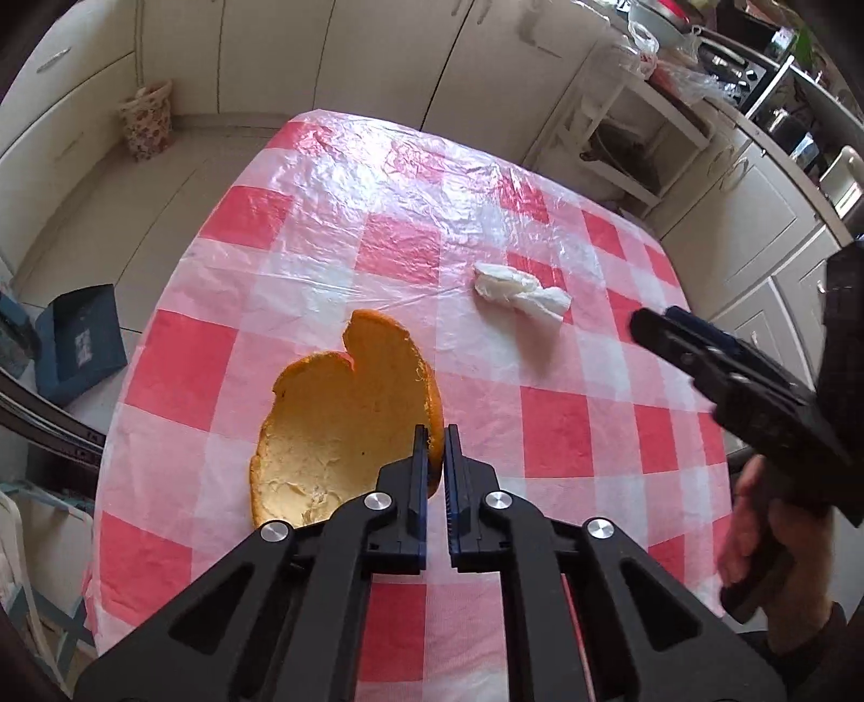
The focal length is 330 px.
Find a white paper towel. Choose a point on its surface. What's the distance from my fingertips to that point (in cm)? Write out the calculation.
Where the fingertips would meet: pixel (429, 437), depth ≈ 13.1 cm
White paper towel: pixel (508, 286), depth ≈ 20.7 cm
Ahead = object depth − fingertip depth = 20.7 − 13.1 = 7.6 cm
Right of the fingertips ≈ 5.1 cm
Down from the fingertips ≈ -7.6 cm
Distance = √(ahead² + right² + down²) = √(7.6² + 5.1² + (-7.6)²) = 11.9 cm
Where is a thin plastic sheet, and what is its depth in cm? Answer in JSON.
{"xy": [352, 213], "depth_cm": 21.2}
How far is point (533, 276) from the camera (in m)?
0.234
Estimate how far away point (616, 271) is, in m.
0.295
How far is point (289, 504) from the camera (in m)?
0.098
